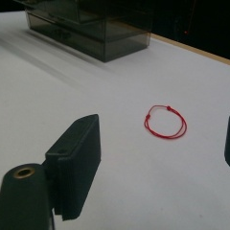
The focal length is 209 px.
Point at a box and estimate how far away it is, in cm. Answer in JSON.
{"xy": [91, 23], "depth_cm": 33.8}
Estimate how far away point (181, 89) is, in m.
0.319
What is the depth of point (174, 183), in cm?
17.8
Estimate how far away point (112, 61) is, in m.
0.368
